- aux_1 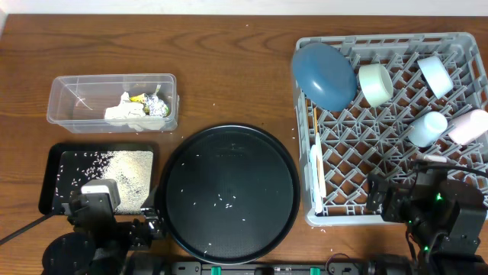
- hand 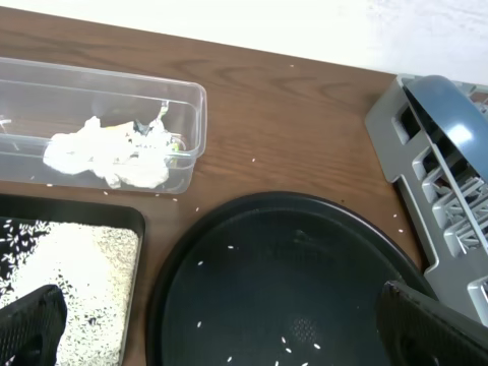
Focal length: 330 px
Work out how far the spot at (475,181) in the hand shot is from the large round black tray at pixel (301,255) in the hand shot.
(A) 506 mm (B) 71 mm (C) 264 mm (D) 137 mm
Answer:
C
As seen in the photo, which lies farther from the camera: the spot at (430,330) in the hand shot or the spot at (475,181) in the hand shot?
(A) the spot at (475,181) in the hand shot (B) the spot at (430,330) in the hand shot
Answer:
A
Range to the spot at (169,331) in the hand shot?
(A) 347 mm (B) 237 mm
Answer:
A
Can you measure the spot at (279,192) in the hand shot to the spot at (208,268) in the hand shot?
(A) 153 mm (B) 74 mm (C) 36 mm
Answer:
A
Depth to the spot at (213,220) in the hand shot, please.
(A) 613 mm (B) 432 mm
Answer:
B
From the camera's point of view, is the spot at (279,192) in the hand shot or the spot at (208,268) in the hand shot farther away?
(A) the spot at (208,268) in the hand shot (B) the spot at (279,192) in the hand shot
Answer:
B
